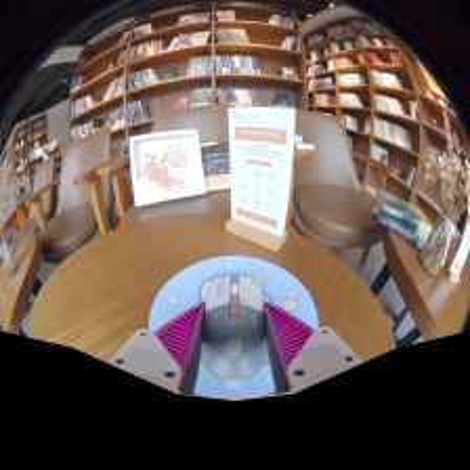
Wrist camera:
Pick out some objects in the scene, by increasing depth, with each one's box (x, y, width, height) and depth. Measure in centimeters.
- blue round mouse pad: [149, 256, 170, 143], 22.8 cm
- white menu sign: [229, 107, 67, 128], 23.0 cm
- white picture frame: [130, 130, 78, 76], 64.7 cm
- stack of books: [128, 101, 21, 25], 126.9 cm
- stack of books: [216, 88, 42, 17], 129.0 cm

